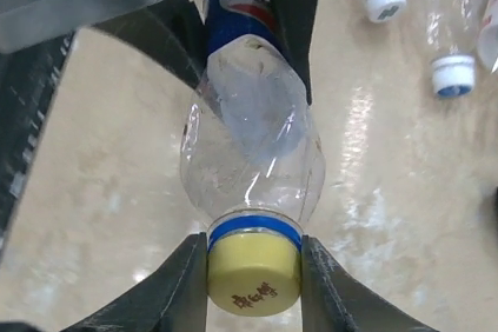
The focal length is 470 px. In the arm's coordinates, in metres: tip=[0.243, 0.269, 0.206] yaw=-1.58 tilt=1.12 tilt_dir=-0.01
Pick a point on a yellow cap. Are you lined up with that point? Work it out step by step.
Yellow cap: at (254, 266)
Spot straight below the gripper: (255, 247)
Offset right in the picture ≈ 0.000 m
Offset up in the picture ≈ -0.008 m
Picture right, in the arm's axes = (cos(yaw), sin(yaw)) = (cos(-1.58), sin(-1.58)) = (-0.009, -1.000)
Picture up, in the arm's axes = (-sin(yaw), cos(yaw)) = (1.000, -0.009)
Move = offset right × picture right + offset up × picture up = 0.000 × (-0.009, -1.000) + (-0.008) × (1.000, -0.009) = (-0.008, 0.000) m
Goal = tip + move = (0.243, 0.269) + (-0.008, 0.000) = (0.235, 0.269) m
Length of the move = √((-0.008)² + 0.000²) = 0.008 m
Lined up (within 0.02 m)? 0.008 < 0.02, so yes
